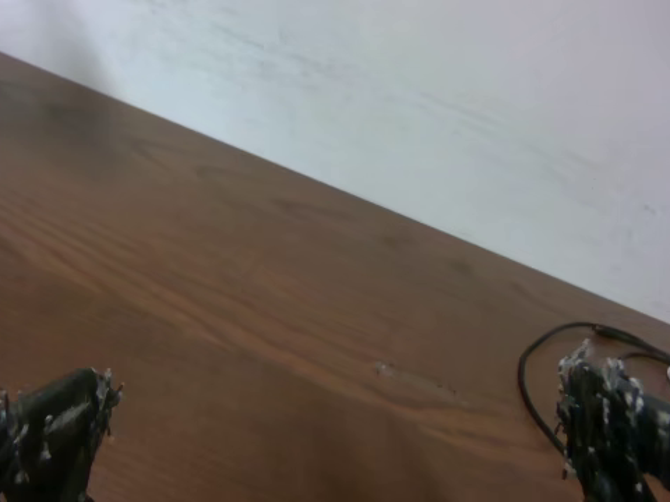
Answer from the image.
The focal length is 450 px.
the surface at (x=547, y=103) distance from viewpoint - 0.527 meters
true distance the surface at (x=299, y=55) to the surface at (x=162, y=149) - 0.205 meters
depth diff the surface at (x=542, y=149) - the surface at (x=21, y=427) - 0.486 meters
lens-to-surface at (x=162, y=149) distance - 0.550 meters
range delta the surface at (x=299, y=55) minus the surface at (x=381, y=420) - 0.243 meters
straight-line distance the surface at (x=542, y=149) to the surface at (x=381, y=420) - 0.401 meters
